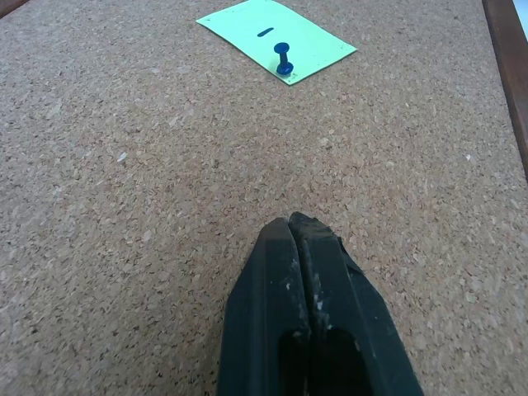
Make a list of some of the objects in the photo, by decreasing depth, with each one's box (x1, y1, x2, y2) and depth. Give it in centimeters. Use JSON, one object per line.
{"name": "green paper note", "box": [197, 0, 356, 85], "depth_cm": 17.7}
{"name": "blue push pin", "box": [274, 42, 294, 76], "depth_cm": 15.0}

